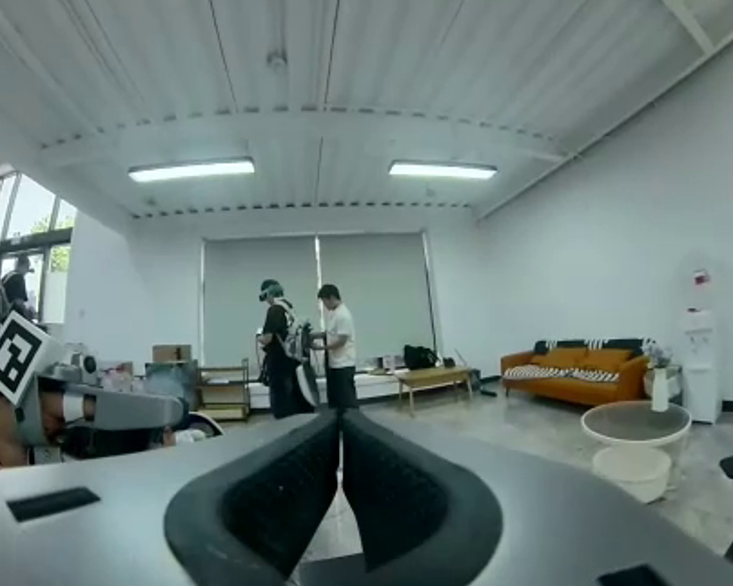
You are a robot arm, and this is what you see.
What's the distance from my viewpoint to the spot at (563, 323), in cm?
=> 325.1 cm.
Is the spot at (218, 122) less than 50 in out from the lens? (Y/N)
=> N.
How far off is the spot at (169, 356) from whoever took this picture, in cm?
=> 329.5 cm from the camera.
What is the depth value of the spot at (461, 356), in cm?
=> The depth is 450.7 cm.
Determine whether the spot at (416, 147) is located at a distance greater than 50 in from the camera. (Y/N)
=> Y.
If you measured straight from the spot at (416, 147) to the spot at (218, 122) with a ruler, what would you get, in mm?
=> approx 2054 mm
